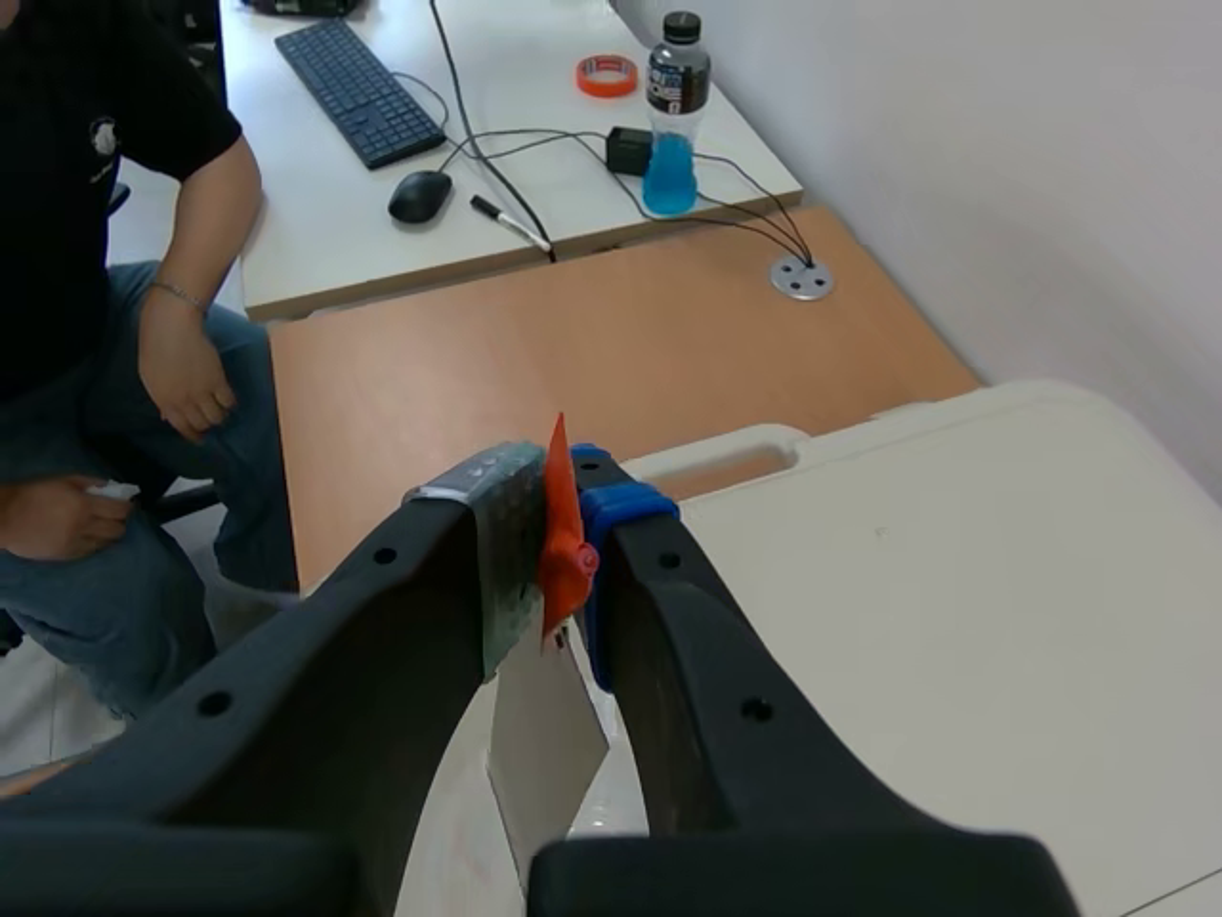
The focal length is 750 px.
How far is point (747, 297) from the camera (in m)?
0.852
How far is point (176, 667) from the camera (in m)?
1.049
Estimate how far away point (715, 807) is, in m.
0.060
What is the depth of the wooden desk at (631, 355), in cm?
81.7
